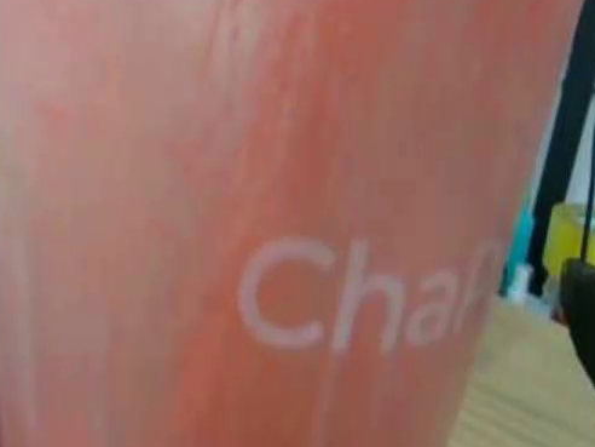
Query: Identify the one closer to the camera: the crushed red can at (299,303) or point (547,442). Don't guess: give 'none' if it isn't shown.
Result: none
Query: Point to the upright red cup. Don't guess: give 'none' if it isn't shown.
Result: (275,211)
